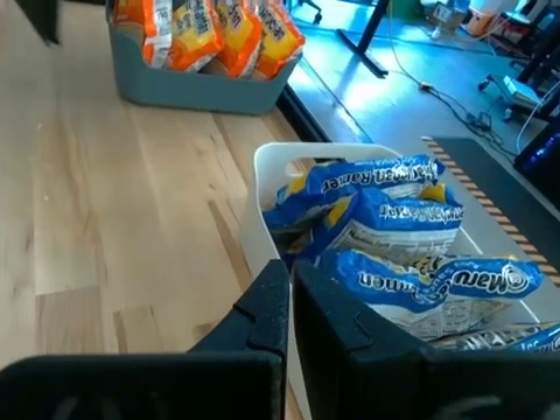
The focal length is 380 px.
Q: how far between the surface at (296, 51) and the surface at (519, 181)
A: 2.55 m
Q: how far away is the surface at (296, 51) from the camera in this shot
A: 0.39 m
Q: From this vantage point, how far off is the surface at (519, 210)?
A: 2.21 m
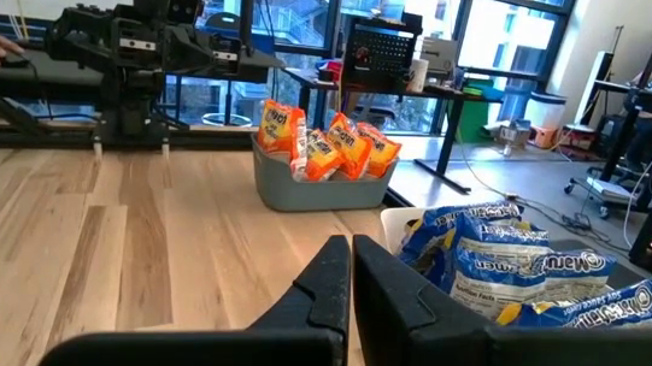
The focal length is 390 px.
Q: how far between the surface at (456, 25) and the surface at (27, 72)
A: 4.36 m
Q: how far away is the surface at (456, 25) from the camera in this shot
A: 4.36 m
Q: From this vantage point, how far off is the surface at (160, 146)?
A: 0.69 m
